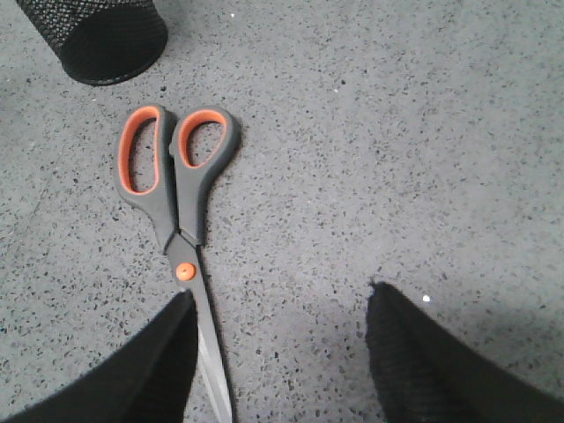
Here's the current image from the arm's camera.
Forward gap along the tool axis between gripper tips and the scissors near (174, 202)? 6 inches more.
